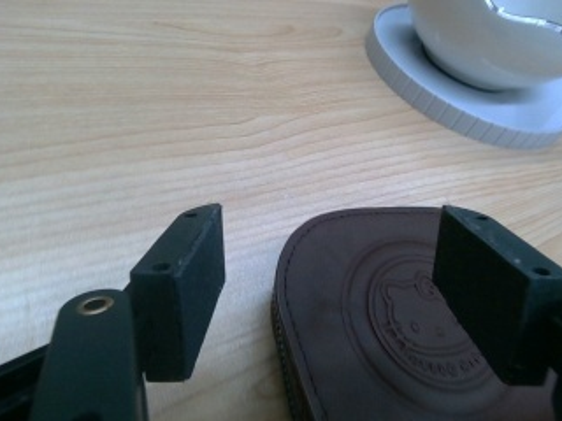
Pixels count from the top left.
The spot at (432, 116) vs the spot at (192, 109): how much deeper into the scene is the first? Reply in plain English. Answer: The spot at (432, 116) is more remote from the camera than the spot at (192, 109) by 4.8 centimetres.
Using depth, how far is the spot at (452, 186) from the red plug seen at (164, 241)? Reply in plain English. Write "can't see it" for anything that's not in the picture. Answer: can't see it
Give a pixel on the round cat-face emblem, and its distance along the optical axis in centimetres. Write "can't see it" for anything that's not in the picture. Answer: (411, 311), 12.8 centimetres
Does the gap between the lens and the spot at (201, 106) exceed 46 centimetres? Answer yes or no. Answer: no
